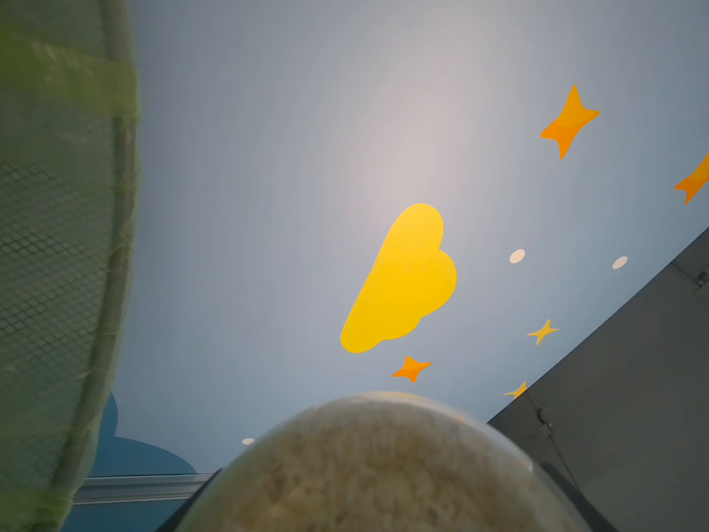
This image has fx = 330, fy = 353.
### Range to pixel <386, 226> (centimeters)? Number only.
36

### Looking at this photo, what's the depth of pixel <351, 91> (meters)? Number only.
0.28

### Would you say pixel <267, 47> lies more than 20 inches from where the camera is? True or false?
false

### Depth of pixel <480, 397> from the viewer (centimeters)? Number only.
64

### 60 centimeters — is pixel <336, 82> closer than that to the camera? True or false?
true

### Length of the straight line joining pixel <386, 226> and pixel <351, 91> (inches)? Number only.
5

